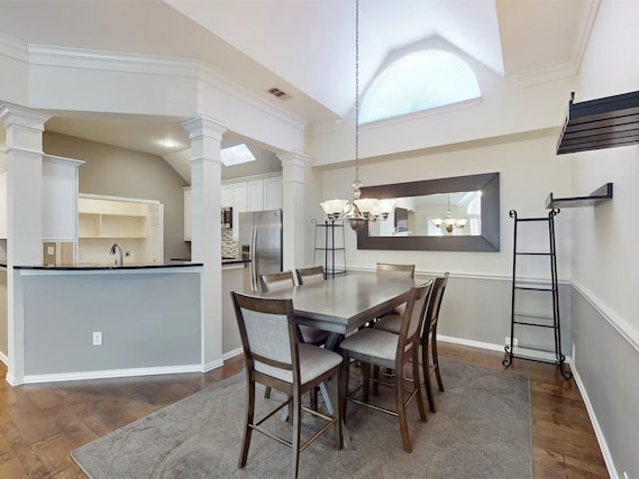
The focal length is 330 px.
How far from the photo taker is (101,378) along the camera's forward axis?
117 inches

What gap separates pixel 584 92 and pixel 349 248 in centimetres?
303

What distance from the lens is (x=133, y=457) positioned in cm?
190

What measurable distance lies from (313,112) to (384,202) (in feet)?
6.40

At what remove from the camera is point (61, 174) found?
3.20 metres

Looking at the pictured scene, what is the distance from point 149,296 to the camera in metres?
3.13

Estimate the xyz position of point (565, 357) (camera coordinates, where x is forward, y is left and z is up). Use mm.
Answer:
(3481, -2518, -1211)

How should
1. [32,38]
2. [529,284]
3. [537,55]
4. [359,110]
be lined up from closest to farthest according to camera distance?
[32,38]
[537,55]
[529,284]
[359,110]

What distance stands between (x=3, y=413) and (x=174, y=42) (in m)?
3.16

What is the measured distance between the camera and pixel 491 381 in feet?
9.77

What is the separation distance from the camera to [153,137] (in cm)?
476

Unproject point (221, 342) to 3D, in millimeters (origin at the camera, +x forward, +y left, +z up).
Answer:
(3465, 1038, -1094)

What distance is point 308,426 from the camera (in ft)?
7.37

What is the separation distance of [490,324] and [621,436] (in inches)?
87.8

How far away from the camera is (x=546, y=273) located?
141 inches

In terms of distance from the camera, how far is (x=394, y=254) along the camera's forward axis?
451cm

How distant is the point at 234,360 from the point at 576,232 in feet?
11.8

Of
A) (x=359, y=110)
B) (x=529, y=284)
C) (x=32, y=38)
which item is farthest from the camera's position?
(x=359, y=110)

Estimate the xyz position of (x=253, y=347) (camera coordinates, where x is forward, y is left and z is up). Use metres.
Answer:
(1.86, 0.38, -0.61)

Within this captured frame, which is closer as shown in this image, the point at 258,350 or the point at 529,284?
the point at 258,350

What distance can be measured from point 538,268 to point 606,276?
163 cm

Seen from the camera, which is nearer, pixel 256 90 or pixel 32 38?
pixel 32 38

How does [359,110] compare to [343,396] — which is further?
[359,110]
